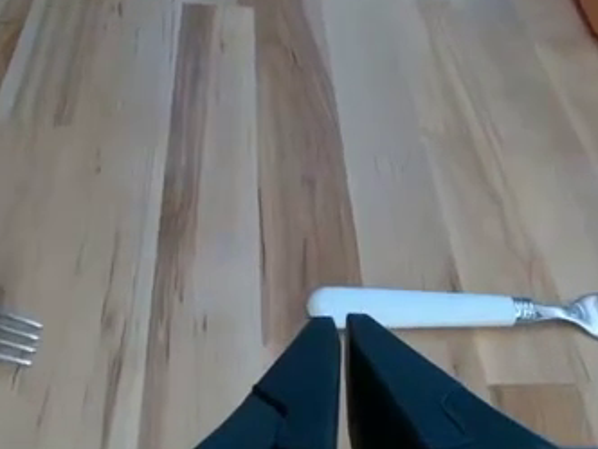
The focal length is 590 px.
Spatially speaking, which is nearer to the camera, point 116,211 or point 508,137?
point 116,211

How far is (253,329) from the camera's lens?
0.23m

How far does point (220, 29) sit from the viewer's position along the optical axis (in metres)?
0.35

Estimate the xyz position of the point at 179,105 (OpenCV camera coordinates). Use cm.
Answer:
(-6.2, -6.2, 30.4)

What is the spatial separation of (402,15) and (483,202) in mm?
158

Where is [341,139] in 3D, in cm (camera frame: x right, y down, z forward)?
(2.2, -4.4, 30.4)

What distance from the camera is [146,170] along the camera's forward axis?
274 mm

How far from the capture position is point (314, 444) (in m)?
0.06

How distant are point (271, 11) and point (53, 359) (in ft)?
0.82

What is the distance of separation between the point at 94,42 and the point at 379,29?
0.563ft

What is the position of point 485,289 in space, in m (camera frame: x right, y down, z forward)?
(0.081, 0.028, 0.256)

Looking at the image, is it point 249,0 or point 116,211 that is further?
point 249,0

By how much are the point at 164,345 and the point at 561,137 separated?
241 millimetres

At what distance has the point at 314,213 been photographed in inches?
10.65

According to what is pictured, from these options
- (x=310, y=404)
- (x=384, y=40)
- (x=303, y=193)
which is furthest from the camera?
(x=384, y=40)

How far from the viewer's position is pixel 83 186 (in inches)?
10.36

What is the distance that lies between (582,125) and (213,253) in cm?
22.6

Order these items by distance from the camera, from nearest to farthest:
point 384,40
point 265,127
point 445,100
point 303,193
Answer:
point 303,193 → point 265,127 → point 445,100 → point 384,40

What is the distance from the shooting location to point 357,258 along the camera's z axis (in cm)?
25.7

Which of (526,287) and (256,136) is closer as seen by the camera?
(526,287)

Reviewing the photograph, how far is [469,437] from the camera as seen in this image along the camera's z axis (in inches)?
2.43

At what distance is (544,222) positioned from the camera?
28.5 cm

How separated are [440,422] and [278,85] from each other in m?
0.28
